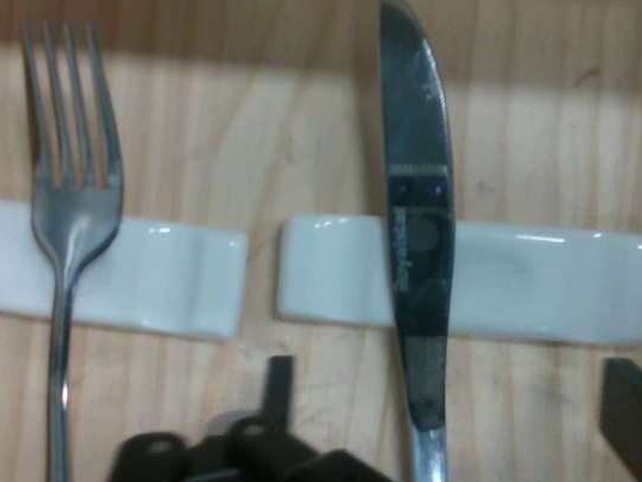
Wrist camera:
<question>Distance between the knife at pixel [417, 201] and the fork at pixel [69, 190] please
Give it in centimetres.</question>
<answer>roughly 10.9 cm</answer>
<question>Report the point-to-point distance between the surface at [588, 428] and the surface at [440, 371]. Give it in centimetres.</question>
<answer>roughly 5.1 cm</answer>
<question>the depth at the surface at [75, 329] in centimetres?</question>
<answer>roughly 23.6 cm</answer>
